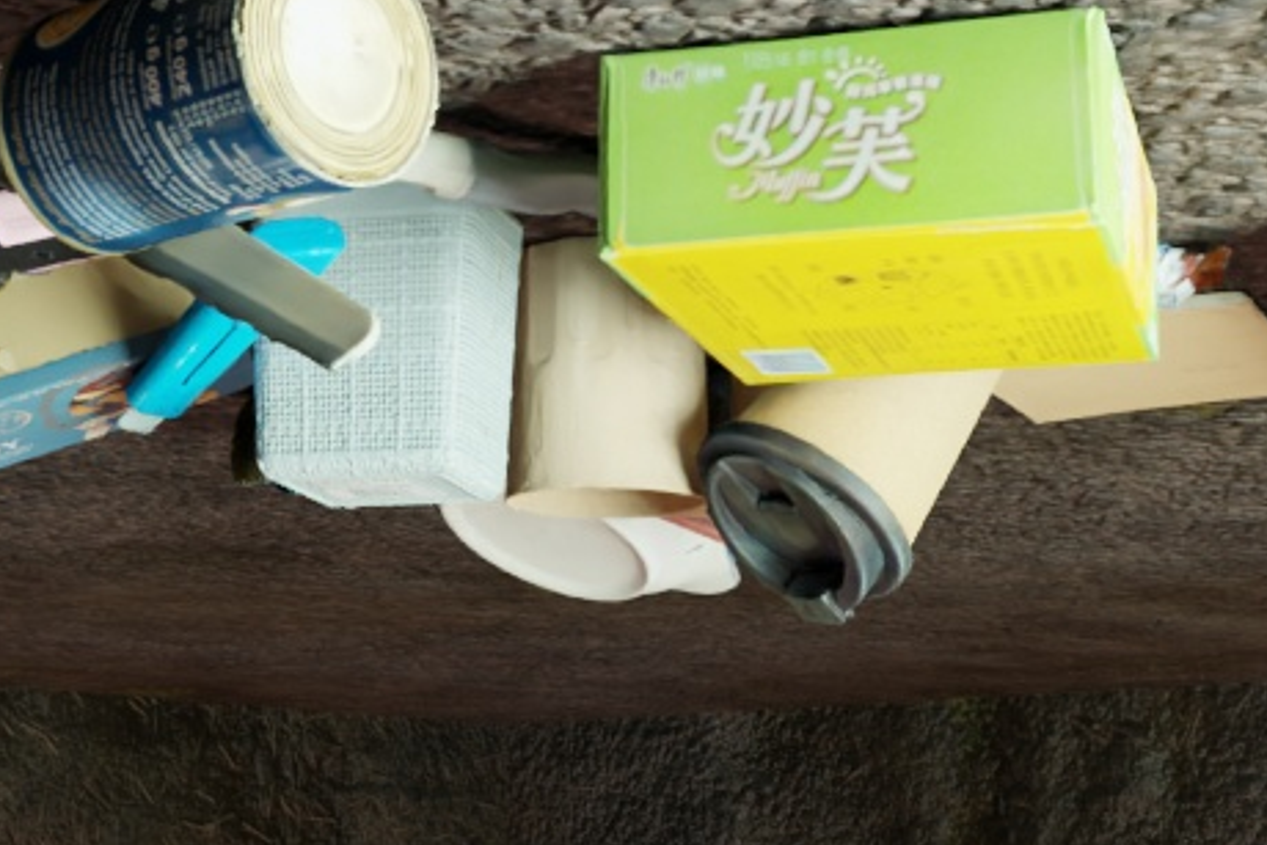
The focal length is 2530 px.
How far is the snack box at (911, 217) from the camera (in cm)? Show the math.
Edge pixels: (601, 217), (1155, 185)
True size across the line of sight ≈ 18.6 cm
Size in pixels = √((1155 - 601)² + (217 - 185)²) = 555 px
Distance from the camera = focal length × true size / size in pixels = 2530 × 18.6 / 555 = 84.8 cm
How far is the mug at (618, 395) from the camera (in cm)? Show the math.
Edge pixels: (592, 238), (592, 518)
True size across the line of sight ≈ 11.5 cm
Size in pixels = 518 - 238 = 280 px
Distance from the camera = focal length × true size / size in pixels = 2530 × 11.5 / 280 = 103.9 cm
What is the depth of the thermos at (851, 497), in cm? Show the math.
Edge pixels: (701, 447), (965, 447)
True size across the line of sight ≈ 10.3 cm
Size in pixels = 965 - 701 = 264 px
Distance from the camera = focal length × true size / size in pixels = 2530 × 10.3 / 264 = 98.7 cm
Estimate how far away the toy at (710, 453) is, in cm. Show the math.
Edge pixels: (718, 367), (704, 536)
True size across the line of sight ≈ 8.5 cm
Size in pixels = √((718 - 704)² + (536 - 367)²) = 170 px
Distance from the camera = focal length × true size / size in pixels = 2530 × 8.5 / 170 = 126.5 cm
